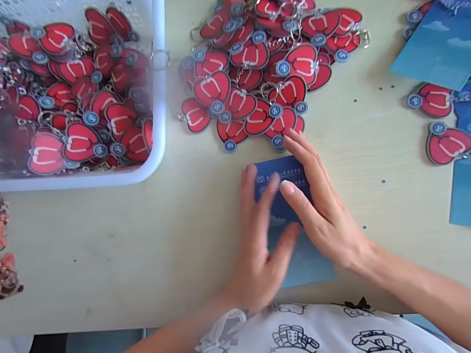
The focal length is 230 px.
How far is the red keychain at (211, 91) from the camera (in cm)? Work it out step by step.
Edges: (196, 98), (230, 81)
Actual size ≈ 5.3 cm
Size in pixels = √((230 - 196)² + (98 - 81)²) = 38 px
Depth = focal length · actual size / size in pixels = 230 · 5.3 / 38 = 32.1 cm
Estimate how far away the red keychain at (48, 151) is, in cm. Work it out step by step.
Edges: (46, 132), (46, 175)
Actual size ≈ 5.6 cm
Size in pixels = 175 - 132 = 43 px
Depth = focal length · actual size / size in pixels = 230 · 5.6 / 43 = 30.0 cm
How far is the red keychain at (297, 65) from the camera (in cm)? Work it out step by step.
Edges: (307, 43), (308, 87)
Actual size ≈ 5.7 cm
Size in pixels = √((308 - 307)² + (87 - 43)²) = 44 px
Depth = focal length · actual size / size in pixels = 230 · 5.7 / 44 = 29.8 cm
